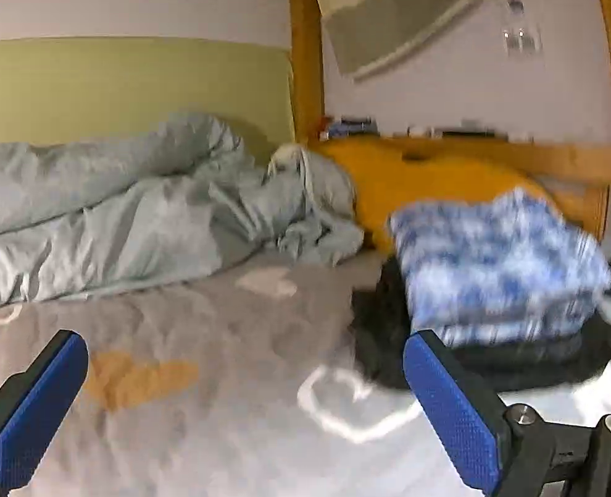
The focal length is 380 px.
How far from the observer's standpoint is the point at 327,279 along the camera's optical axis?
668 millimetres

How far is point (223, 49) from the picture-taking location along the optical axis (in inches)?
40.45

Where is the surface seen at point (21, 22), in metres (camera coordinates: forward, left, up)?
(0.628, 0.694, 0.569)

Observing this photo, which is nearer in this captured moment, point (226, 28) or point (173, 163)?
point (173, 163)

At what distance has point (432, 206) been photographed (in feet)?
1.417

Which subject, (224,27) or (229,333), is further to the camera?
(224,27)

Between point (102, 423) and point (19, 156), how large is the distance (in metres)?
0.524

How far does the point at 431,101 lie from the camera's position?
931mm

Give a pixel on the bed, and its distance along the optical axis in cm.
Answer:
(185,484), 23.5 cm

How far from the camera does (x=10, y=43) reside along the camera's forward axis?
62.6 centimetres

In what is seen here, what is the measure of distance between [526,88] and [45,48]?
3.864ft

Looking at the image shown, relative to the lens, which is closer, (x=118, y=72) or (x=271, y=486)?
(x=271, y=486)

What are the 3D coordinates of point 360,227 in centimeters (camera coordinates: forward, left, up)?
(79.7, -11.5, 4.4)

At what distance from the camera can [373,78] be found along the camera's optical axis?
3.490 ft

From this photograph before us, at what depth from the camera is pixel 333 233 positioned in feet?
2.704

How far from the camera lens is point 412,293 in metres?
0.328

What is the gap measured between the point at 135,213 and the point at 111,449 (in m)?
0.447

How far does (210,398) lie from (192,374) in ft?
0.164
